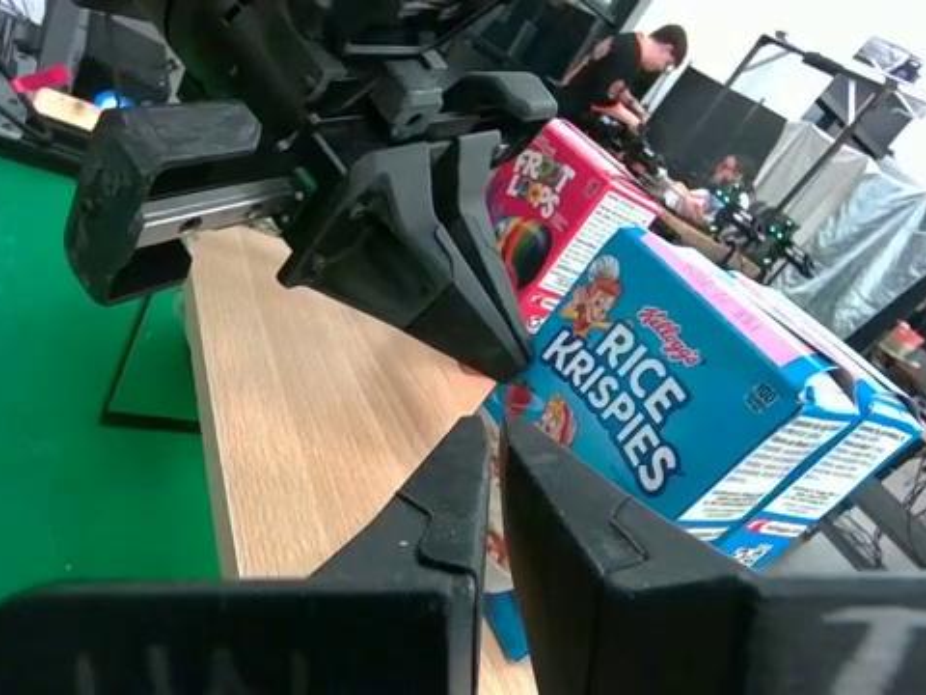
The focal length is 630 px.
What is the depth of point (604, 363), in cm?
18.5
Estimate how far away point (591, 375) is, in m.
0.188
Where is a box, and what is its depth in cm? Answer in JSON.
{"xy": [670, 383], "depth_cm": 16.7}
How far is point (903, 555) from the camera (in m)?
2.555
